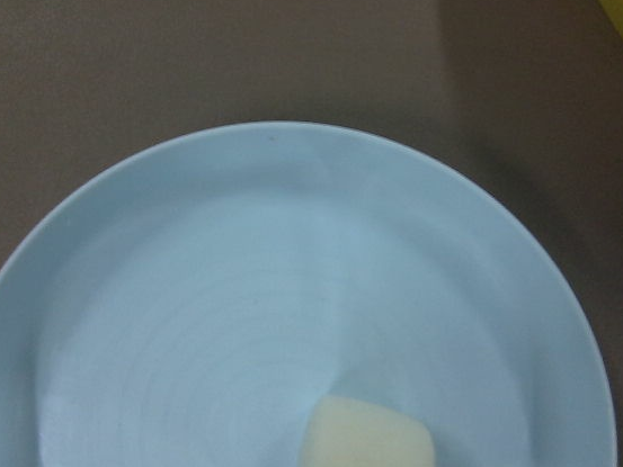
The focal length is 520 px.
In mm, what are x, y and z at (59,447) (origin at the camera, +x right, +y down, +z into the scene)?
(-78, 66, 161)

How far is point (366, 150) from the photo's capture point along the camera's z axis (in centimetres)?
14.9

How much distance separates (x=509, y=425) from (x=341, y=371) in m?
0.053

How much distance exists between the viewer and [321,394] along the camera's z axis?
0.531 feet

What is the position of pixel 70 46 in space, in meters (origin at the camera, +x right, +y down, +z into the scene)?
(-0.078, -0.061, 0.171)

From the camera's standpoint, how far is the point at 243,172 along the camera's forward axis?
15.8 cm

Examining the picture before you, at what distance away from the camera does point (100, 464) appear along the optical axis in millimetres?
161

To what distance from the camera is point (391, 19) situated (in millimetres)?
170

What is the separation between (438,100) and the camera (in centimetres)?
16.9

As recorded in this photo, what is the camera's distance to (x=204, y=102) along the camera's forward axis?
170 mm

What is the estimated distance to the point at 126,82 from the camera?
0.170 metres

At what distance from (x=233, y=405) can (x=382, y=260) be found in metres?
0.065

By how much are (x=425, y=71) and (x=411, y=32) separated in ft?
0.045

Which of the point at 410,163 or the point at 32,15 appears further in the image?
the point at 32,15

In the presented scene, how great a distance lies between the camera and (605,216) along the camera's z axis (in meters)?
0.166

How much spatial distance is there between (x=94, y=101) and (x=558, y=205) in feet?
0.502

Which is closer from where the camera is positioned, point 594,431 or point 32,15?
point 594,431

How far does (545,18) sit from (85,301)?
0.172m

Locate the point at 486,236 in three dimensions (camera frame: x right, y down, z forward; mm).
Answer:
(51, 1, 151)

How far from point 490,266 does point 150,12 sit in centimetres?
13.4
